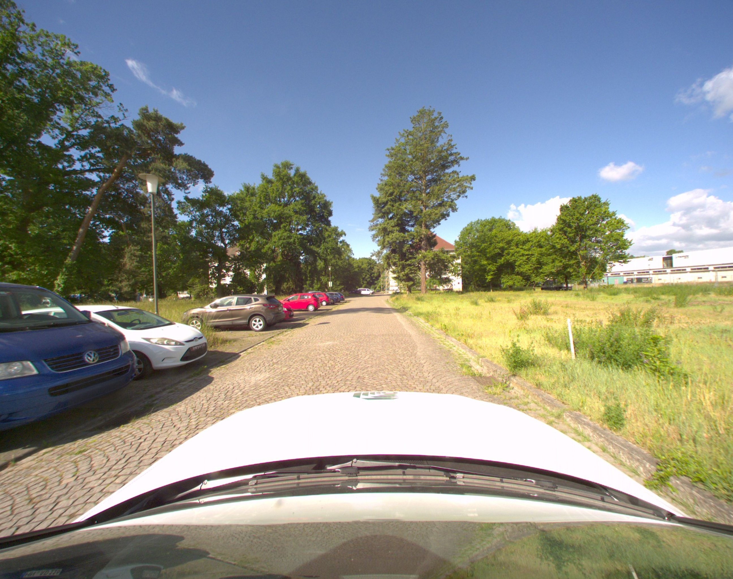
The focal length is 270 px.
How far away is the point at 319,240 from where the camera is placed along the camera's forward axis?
52.2m

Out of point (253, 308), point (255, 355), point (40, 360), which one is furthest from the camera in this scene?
point (253, 308)

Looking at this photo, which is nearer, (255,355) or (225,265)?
(255,355)

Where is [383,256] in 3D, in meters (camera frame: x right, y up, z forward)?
(1.84, 4.96, 44.59)

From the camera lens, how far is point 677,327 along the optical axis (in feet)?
25.1

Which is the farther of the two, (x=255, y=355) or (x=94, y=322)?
(x=255, y=355)

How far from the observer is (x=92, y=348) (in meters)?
3.72

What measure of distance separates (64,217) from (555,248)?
5539cm

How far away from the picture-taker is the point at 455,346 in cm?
758

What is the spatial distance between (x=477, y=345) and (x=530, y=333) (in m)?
2.13

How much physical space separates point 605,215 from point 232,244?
52319 mm

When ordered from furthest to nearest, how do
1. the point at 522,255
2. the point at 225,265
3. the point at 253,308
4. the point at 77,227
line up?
the point at 225,265 > the point at 522,255 > the point at 77,227 > the point at 253,308

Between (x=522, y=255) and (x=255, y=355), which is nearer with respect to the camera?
(x=255, y=355)

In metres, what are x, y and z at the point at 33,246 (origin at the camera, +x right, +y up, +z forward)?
(-28.60, 3.42, 23.18)

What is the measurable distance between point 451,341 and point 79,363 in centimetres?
754

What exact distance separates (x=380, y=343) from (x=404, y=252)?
36250 mm

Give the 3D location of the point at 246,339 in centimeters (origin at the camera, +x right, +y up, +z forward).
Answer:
(-454, -187, 996)

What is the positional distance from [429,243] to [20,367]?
44.9 metres

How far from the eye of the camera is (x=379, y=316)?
15863 millimetres

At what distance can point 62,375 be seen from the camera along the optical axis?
330 cm

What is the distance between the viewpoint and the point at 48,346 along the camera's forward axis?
333 cm

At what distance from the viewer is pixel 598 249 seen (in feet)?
109

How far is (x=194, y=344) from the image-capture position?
613cm
